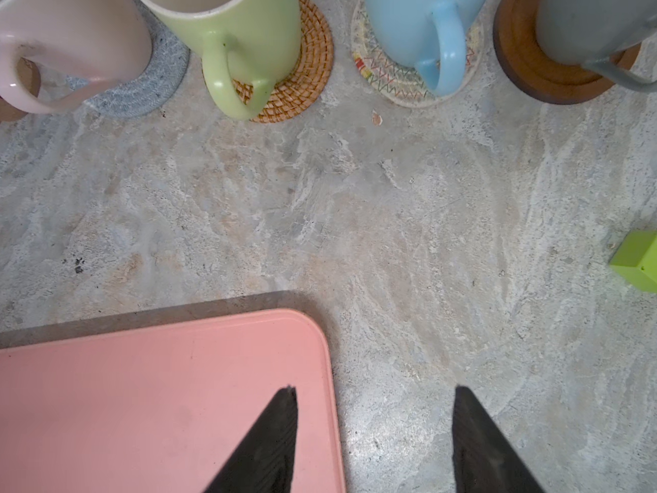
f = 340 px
In this image, how far are the gripper's fingertips from the small glossy lime cube, in centimetres? A rough figure will do. Leave out the unit.

23

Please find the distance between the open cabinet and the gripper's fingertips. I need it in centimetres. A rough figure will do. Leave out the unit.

Open cabinet not visible.

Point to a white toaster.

No white toaster visible.

